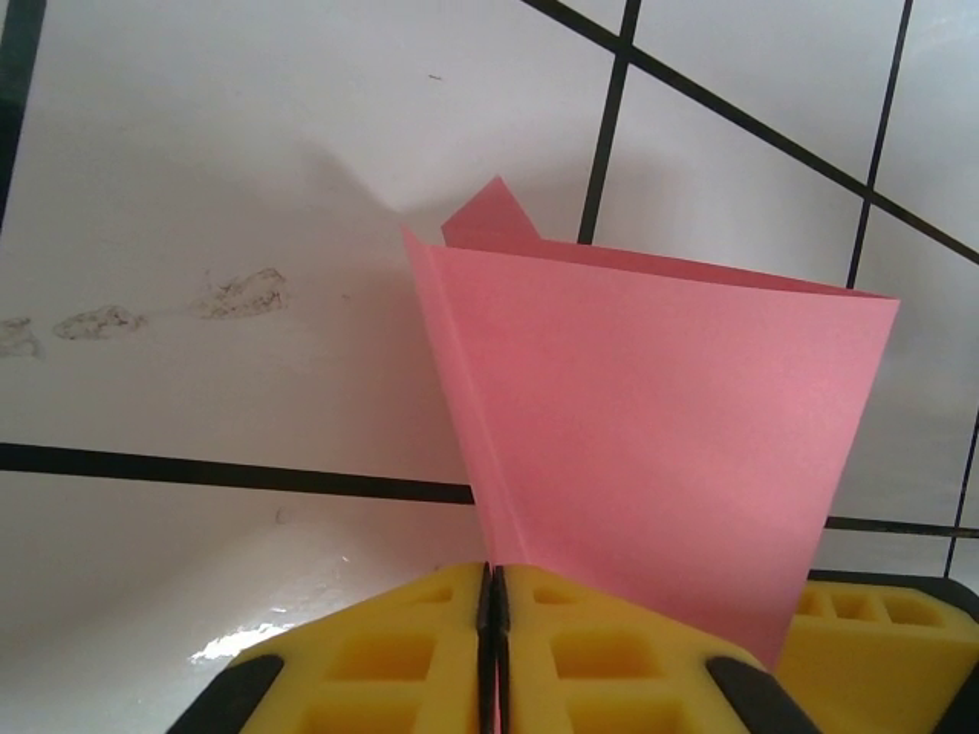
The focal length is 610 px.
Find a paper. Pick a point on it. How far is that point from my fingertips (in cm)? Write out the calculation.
Where the fingertips would meet: at (495, 590), depth: about 9.4 cm
Paper: at (658, 412), depth: about 9.7 cm
Ahead = object depth - fingertip depth = 9.7 - 9.4 = 0.3 cm
Right of the fingertips: about 2.6 cm
Down from the fingertips: about -2.8 cm
Straight-line distance = sqrt(ahead^2 + right^2 + down^2) = sqrt(0.3^2 + 2.6^2 + (-2.8)^2) = 3.8 cm
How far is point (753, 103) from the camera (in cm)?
15.2
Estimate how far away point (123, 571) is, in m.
0.094
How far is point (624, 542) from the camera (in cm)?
10.3
